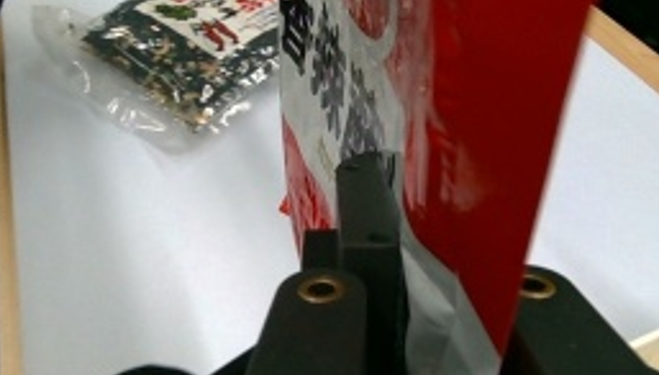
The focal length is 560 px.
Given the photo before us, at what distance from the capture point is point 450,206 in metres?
0.062

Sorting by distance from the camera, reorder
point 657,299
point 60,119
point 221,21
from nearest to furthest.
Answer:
point 657,299 → point 60,119 → point 221,21

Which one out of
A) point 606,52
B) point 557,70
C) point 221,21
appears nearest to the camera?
point 557,70

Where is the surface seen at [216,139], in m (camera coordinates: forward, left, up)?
(0.410, 0.082, 0.035)

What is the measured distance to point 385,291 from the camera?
0.260ft

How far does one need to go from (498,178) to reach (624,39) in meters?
0.571

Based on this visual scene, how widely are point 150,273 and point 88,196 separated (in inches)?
3.07

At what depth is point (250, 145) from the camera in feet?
1.340

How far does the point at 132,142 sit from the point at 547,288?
375 millimetres

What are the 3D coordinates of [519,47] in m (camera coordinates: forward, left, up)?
(0.047, -0.016, 0.012)

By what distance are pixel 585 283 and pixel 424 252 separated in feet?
1.022

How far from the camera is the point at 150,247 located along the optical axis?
34.8 centimetres

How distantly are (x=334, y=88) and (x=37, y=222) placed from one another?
11.91 inches

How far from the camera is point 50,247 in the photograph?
1.137ft

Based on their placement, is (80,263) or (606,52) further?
(606,52)

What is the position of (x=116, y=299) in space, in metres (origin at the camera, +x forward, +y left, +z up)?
(0.325, 0.121, -0.064)

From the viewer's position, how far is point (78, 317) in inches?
12.49

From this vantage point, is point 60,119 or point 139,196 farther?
point 60,119

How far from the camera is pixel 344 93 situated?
0.365 ft

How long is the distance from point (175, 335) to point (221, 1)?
0.299 metres

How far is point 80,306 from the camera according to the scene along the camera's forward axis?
32.1cm

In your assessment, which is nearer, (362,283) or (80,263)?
(362,283)

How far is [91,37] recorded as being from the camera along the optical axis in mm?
451
